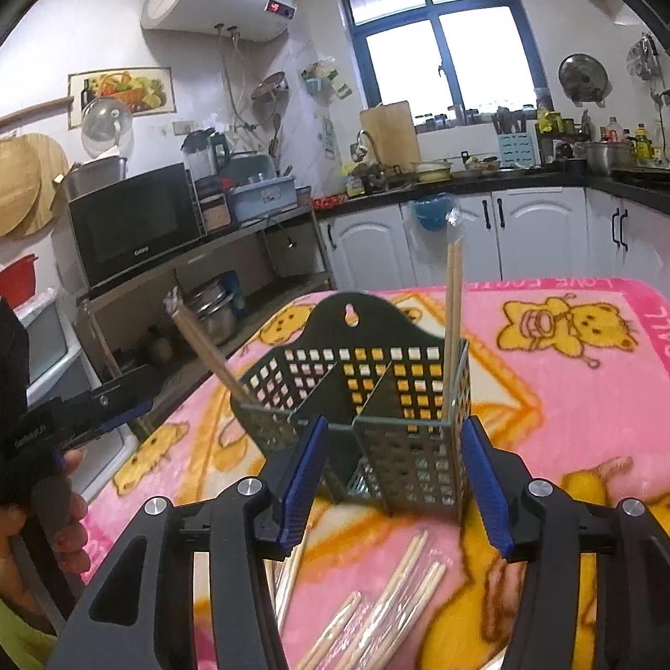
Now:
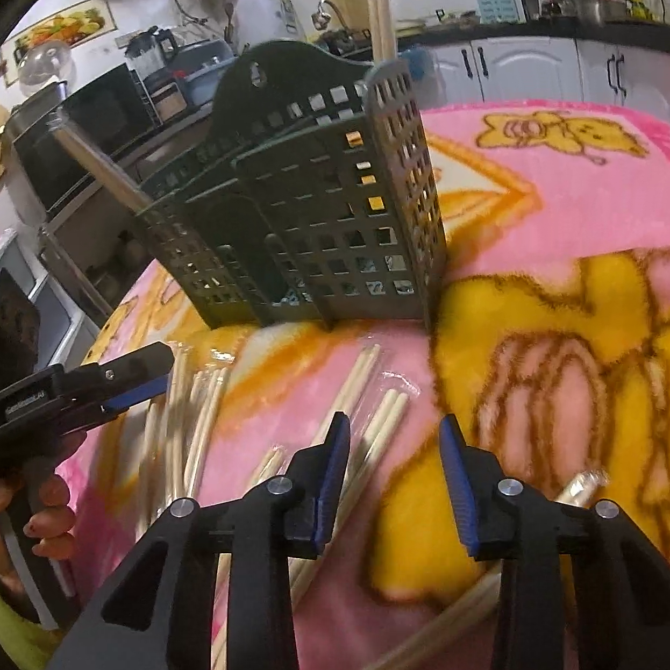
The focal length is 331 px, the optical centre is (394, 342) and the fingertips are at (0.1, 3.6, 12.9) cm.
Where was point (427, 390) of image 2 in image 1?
[457, 561]
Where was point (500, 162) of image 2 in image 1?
[516, 370]
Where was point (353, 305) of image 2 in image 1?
[411, 505]
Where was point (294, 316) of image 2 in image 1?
[363, 502]
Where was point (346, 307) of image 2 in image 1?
[404, 505]
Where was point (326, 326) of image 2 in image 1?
[387, 513]
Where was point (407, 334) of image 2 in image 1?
[445, 525]
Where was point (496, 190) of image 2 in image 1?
[511, 403]
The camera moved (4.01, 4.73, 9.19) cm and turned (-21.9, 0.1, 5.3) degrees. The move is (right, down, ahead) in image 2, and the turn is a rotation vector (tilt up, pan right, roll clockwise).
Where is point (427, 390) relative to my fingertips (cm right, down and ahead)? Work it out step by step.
In image 1: (457, 561)
Lens distortion: too large to triangulate
Depth ≈ 14.3 cm
Right of the camera = (x - centre x) · depth / focal length = (427 - 394) · 14.3 / 331 = 1.4 cm
Down from the camera = (y - centre y) · depth / focal length = (390 - 342) · 14.3 / 331 = 2.1 cm
Offset = (right, down, depth) - fingertips = (1.4, 2.1, 14.3) - (0.1, 3.6, 12.9) = (1.3, -1.5, 1.4) cm
Between the fingers? no
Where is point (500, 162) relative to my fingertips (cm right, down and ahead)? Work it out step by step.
In image 1: (516, 370)
Lens distortion: too large to triangulate
Depth ≈ 26.7 cm
Right of the camera ≈ 10.0 cm
Down from the camera ≈ -17.0 cm
Offset = (right, down, depth) - fingertips = (10.0, -17.0, 26.7) - (0.1, 3.6, 12.9) = (9.9, -20.6, 13.8) cm
Between the fingers? no
